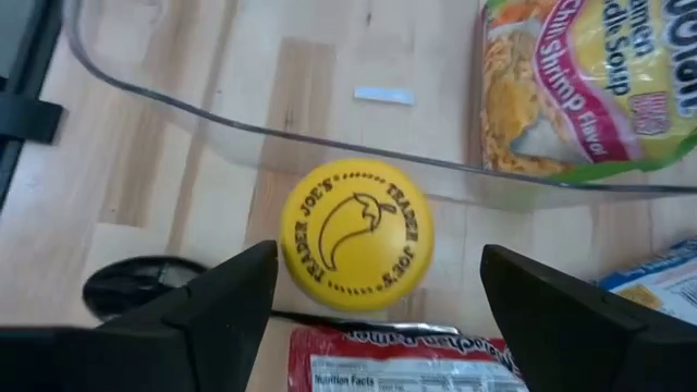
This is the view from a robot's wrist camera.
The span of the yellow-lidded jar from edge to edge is 0.05 meters.
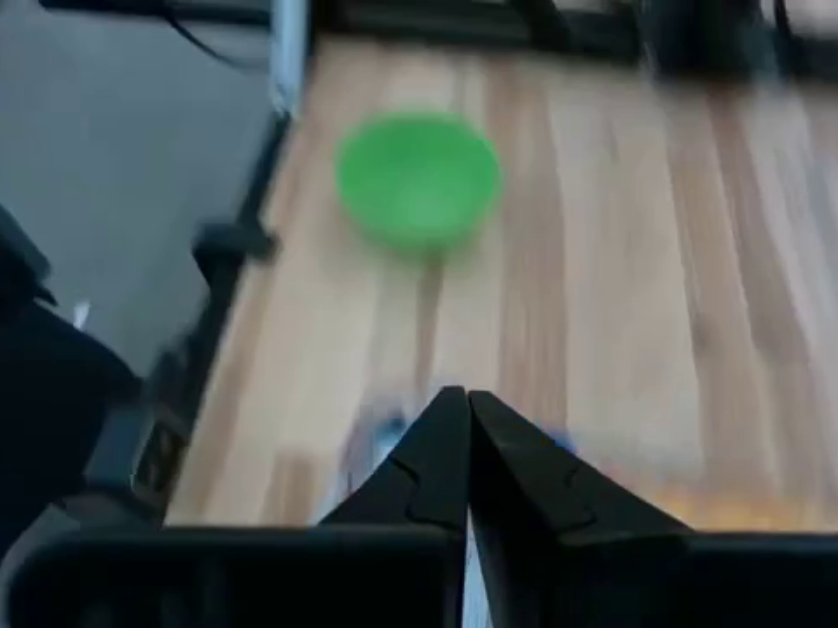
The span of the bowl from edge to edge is 0.12 meters.
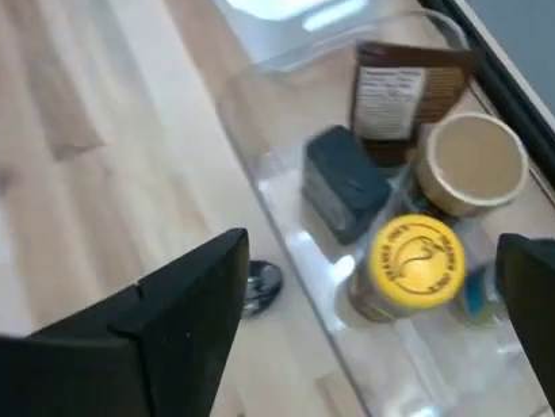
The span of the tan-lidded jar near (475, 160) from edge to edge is 0.06 meters.
